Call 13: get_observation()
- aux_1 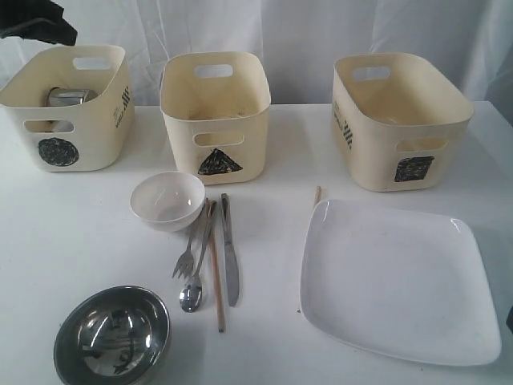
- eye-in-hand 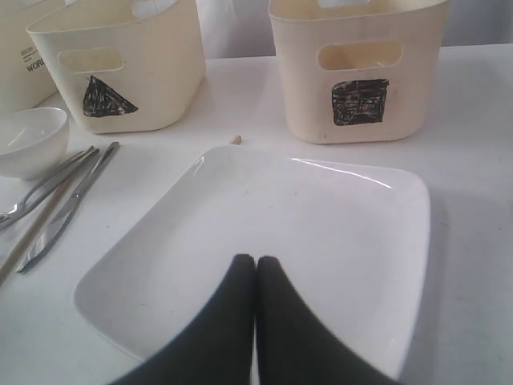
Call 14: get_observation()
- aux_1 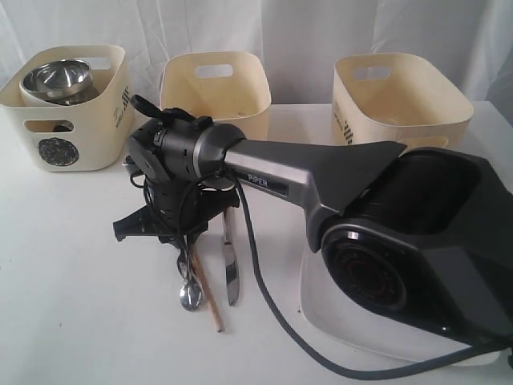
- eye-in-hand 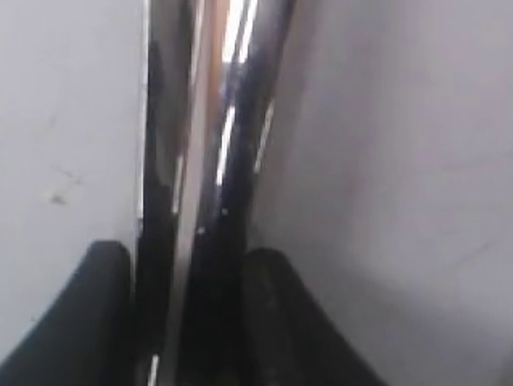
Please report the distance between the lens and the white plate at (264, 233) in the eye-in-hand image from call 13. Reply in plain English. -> 34.6 centimeters.
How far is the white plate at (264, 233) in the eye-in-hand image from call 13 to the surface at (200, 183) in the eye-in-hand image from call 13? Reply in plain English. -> Straight line: 10.3 centimeters.
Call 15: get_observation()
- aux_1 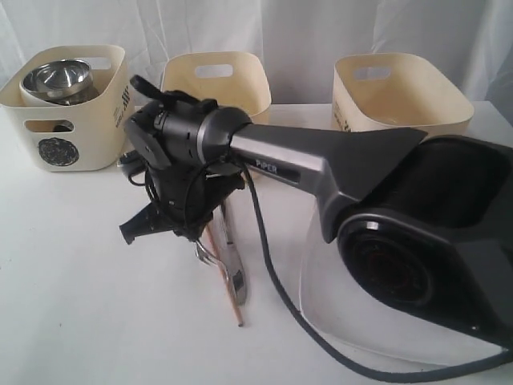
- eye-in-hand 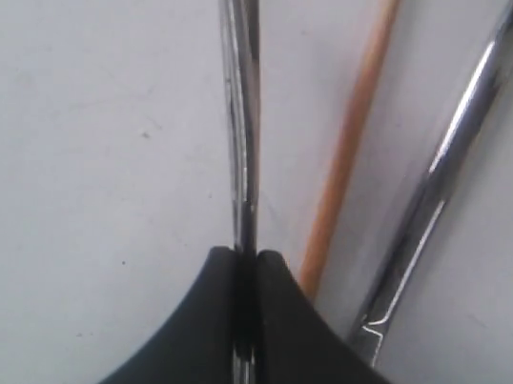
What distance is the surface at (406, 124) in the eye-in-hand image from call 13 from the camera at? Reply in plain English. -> The camera is 41.5 centimeters from the surface at (406, 124) in the eye-in-hand image from call 13.
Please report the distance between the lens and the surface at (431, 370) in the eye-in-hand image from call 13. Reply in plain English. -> 23.5 centimeters from the camera.
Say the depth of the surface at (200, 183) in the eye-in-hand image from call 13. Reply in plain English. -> The camera is 41.3 centimeters from the surface at (200, 183) in the eye-in-hand image from call 13.
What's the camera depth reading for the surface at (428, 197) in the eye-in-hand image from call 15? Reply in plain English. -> The surface at (428, 197) in the eye-in-hand image from call 15 sits about 15.5 centimeters away.
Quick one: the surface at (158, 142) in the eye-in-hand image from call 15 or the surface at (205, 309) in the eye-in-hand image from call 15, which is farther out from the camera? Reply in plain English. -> The surface at (158, 142) in the eye-in-hand image from call 15 is further.
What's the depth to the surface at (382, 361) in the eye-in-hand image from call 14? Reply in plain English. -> Close to 12.7 centimeters.
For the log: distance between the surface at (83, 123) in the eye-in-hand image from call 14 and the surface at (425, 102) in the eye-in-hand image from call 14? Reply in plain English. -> Approximately 5.2 centimeters.
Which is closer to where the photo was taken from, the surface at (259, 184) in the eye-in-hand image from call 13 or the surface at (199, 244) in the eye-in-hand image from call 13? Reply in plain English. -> The nearer one is the surface at (199, 244) in the eye-in-hand image from call 13.
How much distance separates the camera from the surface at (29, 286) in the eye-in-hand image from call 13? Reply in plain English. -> Estimated at 34.0 centimeters.
